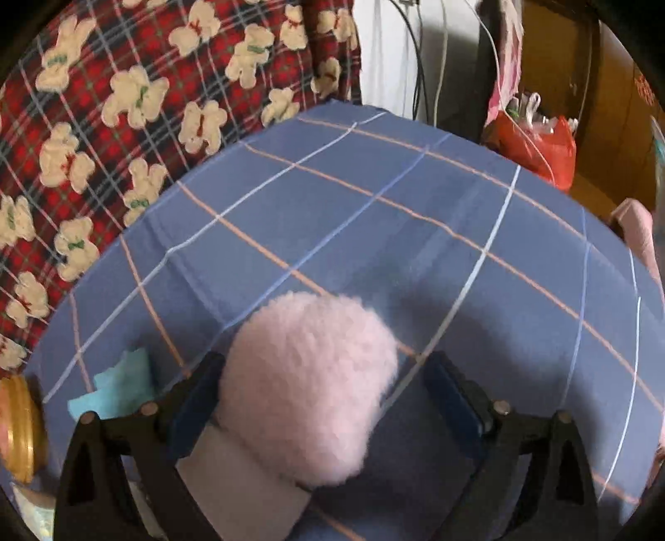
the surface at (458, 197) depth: 7.0 in
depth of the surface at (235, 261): 6.5 in
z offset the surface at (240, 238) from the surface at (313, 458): 4.3 in
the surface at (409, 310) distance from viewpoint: 5.2 in
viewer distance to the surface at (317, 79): 11.5 in
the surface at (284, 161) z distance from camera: 9.1 in
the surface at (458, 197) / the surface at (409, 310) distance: 4.5 in
